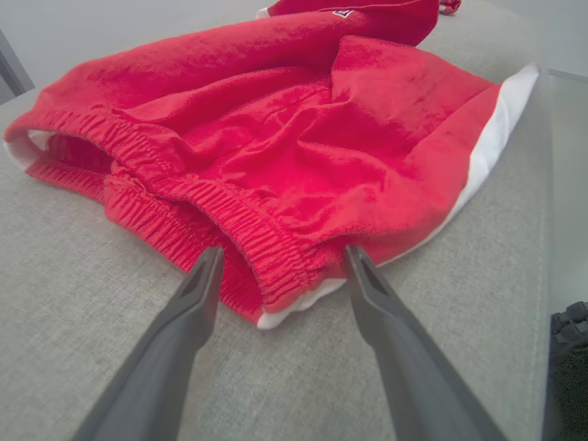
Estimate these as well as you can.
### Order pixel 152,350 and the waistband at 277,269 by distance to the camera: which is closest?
It looks like pixel 152,350 is nearer.

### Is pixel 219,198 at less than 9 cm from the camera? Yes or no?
No

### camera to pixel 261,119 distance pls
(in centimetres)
The depth is 18.5 cm.

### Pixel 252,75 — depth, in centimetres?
Looks like 19.5 cm.

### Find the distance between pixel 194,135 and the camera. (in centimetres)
That's 17.1 cm.

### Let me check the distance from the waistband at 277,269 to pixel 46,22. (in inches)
It's about 26.9 in.

